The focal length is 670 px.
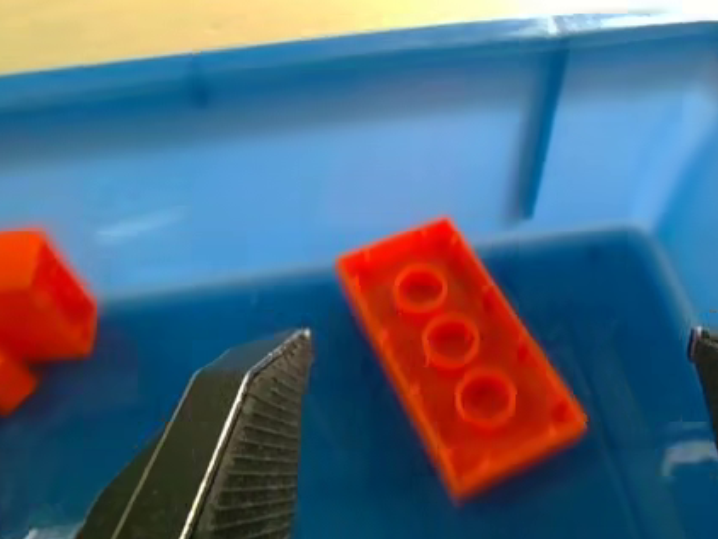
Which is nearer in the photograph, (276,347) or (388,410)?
(276,347)

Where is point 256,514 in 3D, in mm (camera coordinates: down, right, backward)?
(26, -11, -71)

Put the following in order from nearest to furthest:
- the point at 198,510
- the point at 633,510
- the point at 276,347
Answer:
the point at 198,510 → the point at 276,347 → the point at 633,510

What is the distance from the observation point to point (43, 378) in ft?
0.525

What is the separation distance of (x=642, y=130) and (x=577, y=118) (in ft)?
0.056

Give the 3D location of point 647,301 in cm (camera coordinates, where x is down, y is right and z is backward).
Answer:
(0.8, 7.3, -16.5)

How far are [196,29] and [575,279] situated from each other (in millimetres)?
154

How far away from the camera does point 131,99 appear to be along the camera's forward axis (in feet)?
0.441

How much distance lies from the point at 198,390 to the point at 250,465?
1.0 cm

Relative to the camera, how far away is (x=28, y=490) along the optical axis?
144 millimetres

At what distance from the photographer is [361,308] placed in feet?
0.506

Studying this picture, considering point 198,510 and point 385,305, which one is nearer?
point 198,510

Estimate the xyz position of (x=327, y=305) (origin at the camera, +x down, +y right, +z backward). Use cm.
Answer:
(0.9, -0.7, -16.5)

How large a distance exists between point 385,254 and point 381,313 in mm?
16

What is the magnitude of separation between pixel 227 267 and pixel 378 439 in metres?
0.058

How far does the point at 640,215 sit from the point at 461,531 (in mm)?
98

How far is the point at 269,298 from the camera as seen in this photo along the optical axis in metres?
0.168

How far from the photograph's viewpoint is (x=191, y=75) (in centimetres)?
13.2

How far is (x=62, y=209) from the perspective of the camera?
0.497 feet

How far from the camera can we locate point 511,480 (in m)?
0.137

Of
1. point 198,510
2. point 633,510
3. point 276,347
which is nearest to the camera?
point 198,510

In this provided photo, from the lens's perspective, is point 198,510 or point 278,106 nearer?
point 198,510

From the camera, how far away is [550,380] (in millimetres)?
139
